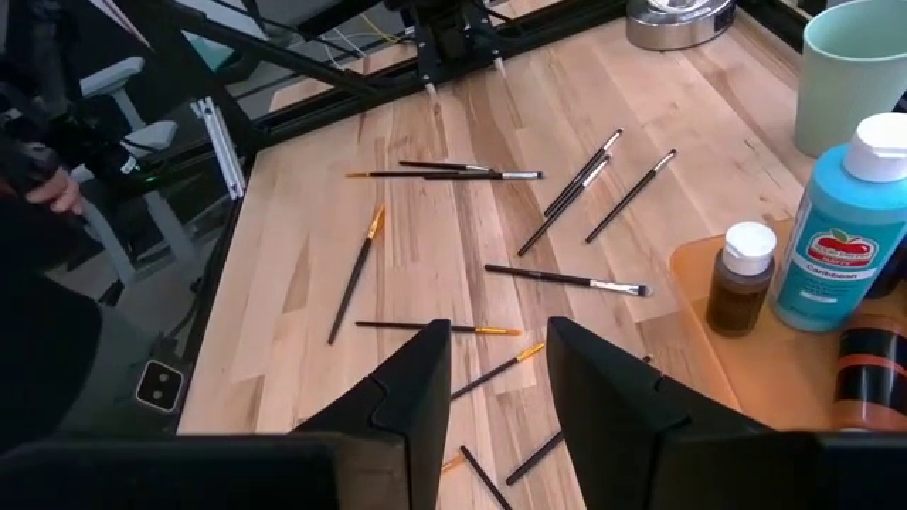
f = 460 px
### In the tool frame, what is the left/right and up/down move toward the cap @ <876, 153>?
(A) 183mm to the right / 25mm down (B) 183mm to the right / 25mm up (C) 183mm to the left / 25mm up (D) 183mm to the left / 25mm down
B

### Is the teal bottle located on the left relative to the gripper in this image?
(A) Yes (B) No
B

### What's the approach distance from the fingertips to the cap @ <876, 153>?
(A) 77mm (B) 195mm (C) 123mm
C

